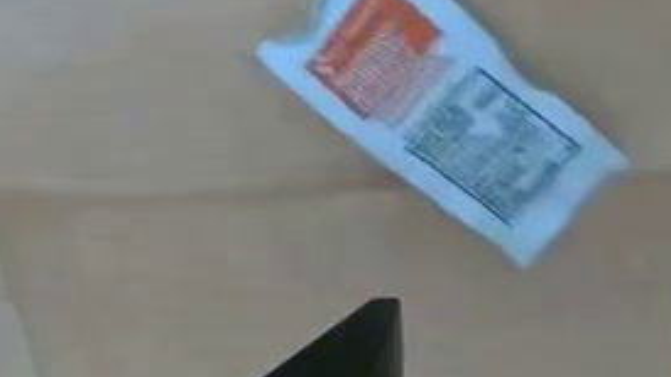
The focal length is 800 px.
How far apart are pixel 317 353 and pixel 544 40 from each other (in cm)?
7.1

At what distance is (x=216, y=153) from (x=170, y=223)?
0.018m

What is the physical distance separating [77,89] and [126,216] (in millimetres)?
26

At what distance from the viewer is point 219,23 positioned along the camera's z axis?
141 millimetres

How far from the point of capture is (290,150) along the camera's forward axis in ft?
0.485

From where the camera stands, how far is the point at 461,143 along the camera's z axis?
0.139 meters

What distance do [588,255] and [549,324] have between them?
0.017 metres

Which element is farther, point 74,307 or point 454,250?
point 74,307

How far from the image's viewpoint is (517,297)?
0.151m

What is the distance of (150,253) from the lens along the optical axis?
0.162 meters

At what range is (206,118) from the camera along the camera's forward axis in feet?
0.486

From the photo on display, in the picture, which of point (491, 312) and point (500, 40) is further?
point (491, 312)

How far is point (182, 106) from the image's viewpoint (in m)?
0.148

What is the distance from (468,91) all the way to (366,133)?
20 mm

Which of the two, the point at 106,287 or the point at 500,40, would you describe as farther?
the point at 106,287

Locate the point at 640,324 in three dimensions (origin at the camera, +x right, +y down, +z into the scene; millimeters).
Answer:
(60, 27, 149)

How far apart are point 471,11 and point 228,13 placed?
4.1 centimetres

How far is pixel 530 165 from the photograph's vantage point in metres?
0.138

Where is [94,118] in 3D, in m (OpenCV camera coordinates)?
(-0.043, -0.013, 0.152)

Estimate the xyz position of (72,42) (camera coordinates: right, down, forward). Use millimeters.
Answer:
(-45, -25, 147)

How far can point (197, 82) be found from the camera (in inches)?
5.73
